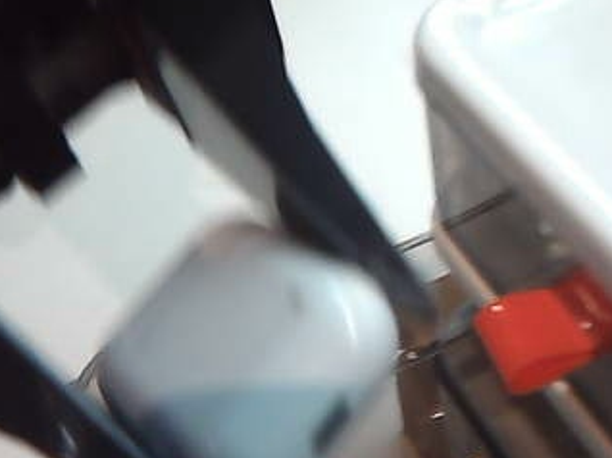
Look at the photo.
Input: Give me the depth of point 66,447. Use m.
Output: Somewhere near 0.143 meters.
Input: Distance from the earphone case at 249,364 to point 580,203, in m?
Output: Roughly 0.058 meters in a straight line.
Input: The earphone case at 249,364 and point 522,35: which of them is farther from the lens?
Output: The more distant is point 522,35.
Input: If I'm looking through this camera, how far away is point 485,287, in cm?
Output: Close to 18.9 centimeters.
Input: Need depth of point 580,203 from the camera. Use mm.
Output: It's about 136 millimeters away.
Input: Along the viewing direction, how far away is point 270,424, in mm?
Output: Maybe 133 millimeters.
